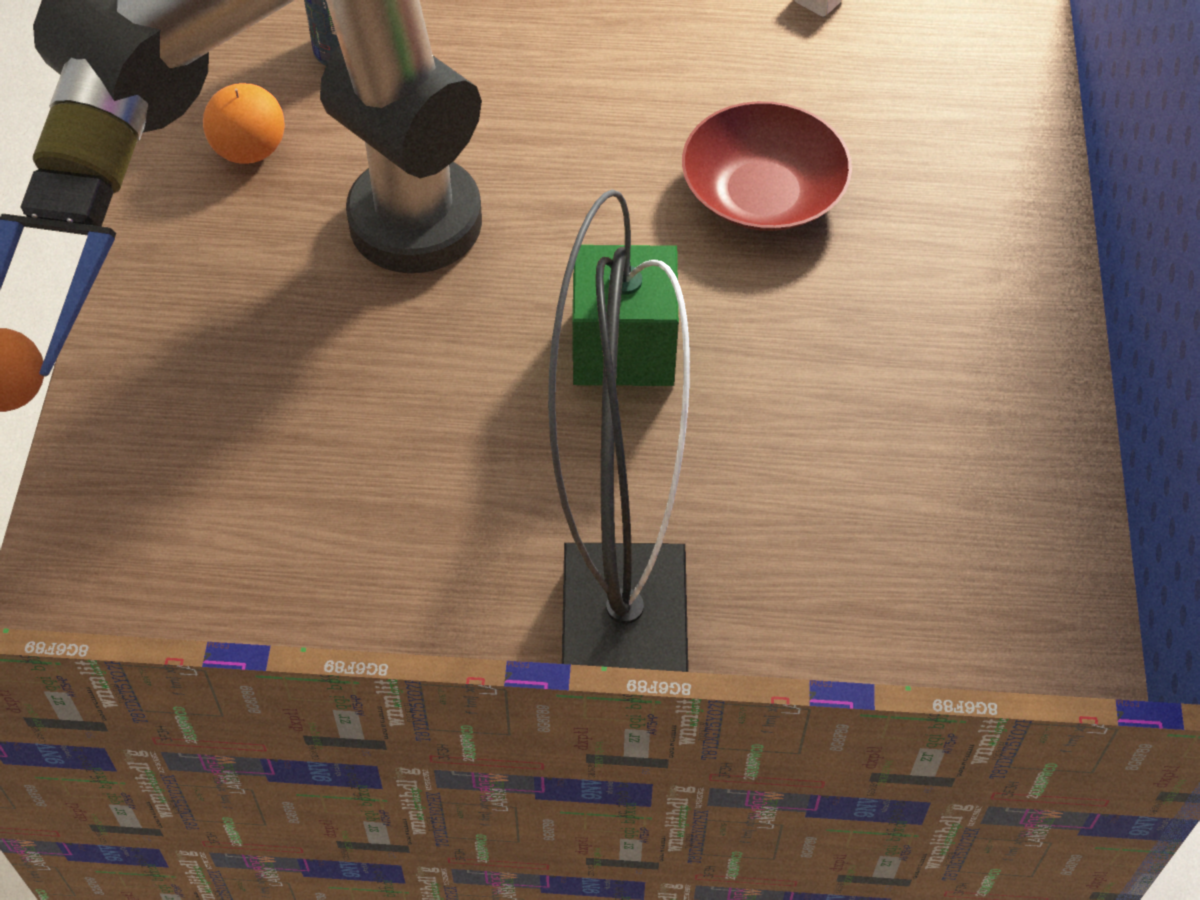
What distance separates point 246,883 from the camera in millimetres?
1626

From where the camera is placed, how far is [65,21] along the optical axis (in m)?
1.442

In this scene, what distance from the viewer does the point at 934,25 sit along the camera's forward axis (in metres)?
1.881

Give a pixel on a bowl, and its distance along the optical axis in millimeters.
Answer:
(766, 165), 1765 millimeters

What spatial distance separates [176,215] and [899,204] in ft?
2.299

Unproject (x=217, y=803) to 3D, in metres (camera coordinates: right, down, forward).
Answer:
(-0.314, 0.290, 1.470)

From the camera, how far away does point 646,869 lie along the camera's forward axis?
1.528 meters

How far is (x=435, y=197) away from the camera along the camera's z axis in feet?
5.423

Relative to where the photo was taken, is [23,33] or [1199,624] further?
[23,33]

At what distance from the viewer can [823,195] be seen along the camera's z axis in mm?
1729

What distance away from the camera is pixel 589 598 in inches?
56.90

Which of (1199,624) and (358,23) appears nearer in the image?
(1199,624)

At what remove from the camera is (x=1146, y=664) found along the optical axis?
57.55 inches

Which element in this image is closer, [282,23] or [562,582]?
[562,582]

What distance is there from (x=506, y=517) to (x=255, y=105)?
0.494 metres

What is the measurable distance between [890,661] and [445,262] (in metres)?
0.563

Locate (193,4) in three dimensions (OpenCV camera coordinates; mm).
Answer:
(-320, -350, 1408)

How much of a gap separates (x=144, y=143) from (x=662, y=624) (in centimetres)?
75.7
